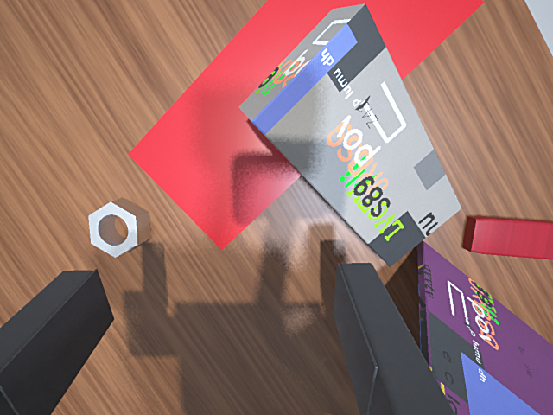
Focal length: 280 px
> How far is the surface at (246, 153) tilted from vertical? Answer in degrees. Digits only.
90
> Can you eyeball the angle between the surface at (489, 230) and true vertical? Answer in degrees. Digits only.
89
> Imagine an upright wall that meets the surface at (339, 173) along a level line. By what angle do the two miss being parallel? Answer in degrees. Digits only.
58
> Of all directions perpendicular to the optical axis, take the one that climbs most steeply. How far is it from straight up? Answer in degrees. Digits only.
81
